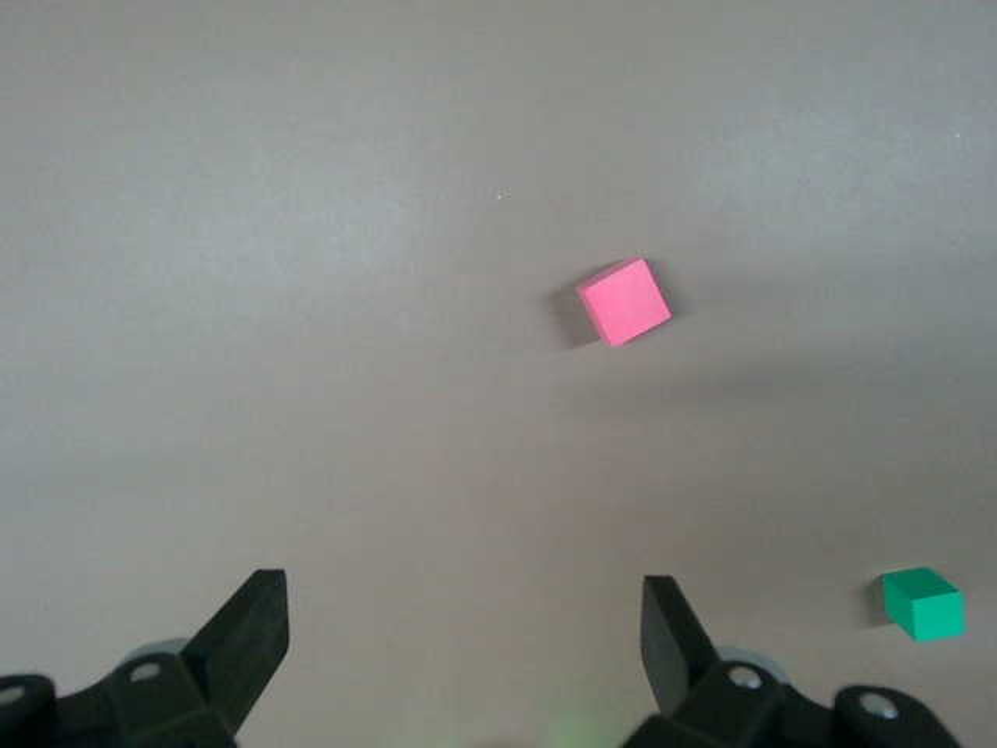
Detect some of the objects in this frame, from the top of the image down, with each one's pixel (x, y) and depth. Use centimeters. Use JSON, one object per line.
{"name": "pink cube", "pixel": [623, 301], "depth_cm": 53.5}
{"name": "green cube", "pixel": [919, 600], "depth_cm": 60.7}

